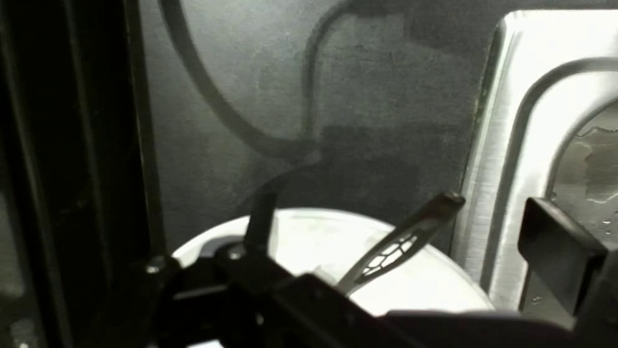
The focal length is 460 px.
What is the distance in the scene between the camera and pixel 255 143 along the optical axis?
0.252 m

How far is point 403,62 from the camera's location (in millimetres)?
226

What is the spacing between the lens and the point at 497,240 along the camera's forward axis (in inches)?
9.93

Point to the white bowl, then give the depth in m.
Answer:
(417, 291), 0.211 m

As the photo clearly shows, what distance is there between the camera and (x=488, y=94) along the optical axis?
0.740 ft

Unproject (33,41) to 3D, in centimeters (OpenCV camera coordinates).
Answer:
(-10.8, -5.2, 18.0)

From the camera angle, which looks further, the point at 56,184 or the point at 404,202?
the point at 404,202

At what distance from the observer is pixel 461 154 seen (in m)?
0.242

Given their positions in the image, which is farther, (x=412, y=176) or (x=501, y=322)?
(x=412, y=176)

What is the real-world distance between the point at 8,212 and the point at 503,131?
0.226 m

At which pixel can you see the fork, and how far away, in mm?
(396, 251), 181 mm

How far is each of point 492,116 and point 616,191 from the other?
216 mm

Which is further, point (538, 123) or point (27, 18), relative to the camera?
point (538, 123)

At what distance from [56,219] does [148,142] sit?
0.070 meters

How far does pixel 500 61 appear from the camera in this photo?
0.712 ft

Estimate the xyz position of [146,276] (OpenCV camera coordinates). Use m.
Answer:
(-0.036, 0.023, 0.104)

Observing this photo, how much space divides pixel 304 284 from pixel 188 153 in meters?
0.180

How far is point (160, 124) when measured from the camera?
9.97 inches

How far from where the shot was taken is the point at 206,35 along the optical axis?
0.232 m
